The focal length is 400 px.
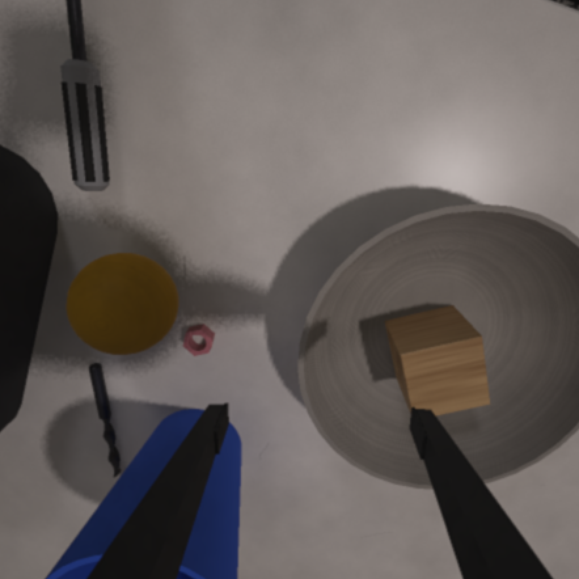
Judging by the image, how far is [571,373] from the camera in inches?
8.49

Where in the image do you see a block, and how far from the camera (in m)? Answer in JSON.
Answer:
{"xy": [439, 360], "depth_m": 0.199}

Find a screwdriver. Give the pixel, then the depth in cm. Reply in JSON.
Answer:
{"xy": [81, 83], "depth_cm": 18.8}

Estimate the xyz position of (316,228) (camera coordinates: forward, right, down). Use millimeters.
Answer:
(224, 15, -35)

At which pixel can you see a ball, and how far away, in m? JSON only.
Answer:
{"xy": [122, 303], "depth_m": 0.189}

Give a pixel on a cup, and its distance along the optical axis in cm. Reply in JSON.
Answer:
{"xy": [202, 557], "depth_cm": 17.3}

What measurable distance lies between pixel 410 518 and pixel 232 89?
310 millimetres

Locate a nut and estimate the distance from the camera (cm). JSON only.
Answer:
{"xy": [195, 346], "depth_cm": 24.8}

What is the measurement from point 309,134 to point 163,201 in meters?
0.087

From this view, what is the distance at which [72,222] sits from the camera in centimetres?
22.8

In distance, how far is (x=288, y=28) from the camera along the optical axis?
19.1 centimetres

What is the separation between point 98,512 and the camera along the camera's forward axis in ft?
0.634

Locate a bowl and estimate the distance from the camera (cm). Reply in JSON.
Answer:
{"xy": [519, 317], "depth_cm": 23.0}

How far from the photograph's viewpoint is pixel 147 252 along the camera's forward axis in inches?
9.15

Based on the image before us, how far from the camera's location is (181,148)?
0.212m

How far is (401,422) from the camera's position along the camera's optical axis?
0.247m

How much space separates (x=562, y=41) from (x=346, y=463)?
0.276 meters

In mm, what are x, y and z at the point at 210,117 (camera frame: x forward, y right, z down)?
(206, -41, -89)

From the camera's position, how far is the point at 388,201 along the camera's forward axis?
8.57 inches
